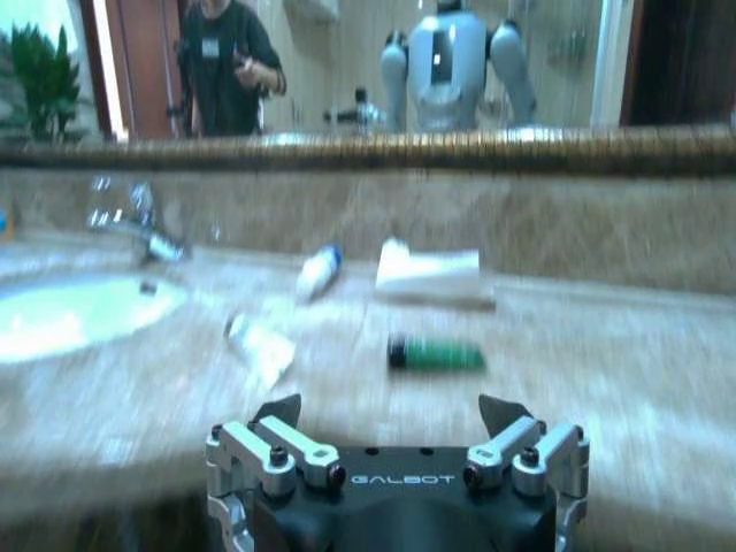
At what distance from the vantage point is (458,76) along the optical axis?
126.1 centimetres

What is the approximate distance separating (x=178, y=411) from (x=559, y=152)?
1.809ft

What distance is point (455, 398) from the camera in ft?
1.106

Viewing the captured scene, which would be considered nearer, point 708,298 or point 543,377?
point 543,377

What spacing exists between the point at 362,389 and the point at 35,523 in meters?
0.272

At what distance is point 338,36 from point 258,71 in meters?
1.204

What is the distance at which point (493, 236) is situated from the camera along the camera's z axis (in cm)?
60.8

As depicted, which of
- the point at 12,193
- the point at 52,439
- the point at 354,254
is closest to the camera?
the point at 52,439

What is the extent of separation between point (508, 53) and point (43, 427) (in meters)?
1.402

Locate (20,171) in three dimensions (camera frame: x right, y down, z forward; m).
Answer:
(-0.934, -0.228, 0.989)

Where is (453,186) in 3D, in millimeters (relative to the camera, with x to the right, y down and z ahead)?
(137, -123, 617)

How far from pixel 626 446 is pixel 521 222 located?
0.354 meters

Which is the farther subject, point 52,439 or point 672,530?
point 52,439

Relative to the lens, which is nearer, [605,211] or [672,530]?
[672,530]

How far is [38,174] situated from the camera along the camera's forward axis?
0.967 meters

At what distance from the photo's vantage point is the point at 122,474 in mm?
291

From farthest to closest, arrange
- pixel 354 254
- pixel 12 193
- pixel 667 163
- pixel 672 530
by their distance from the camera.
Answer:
1. pixel 12 193
2. pixel 354 254
3. pixel 667 163
4. pixel 672 530

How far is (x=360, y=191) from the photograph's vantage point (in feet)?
2.211

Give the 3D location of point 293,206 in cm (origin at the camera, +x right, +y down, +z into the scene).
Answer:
(-15.0, -11.6, 72.6)

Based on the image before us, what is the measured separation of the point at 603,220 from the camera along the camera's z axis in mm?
550

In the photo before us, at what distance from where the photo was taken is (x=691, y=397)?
0.333 meters

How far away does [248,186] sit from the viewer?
29.64 inches

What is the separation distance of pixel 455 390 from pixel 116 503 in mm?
292
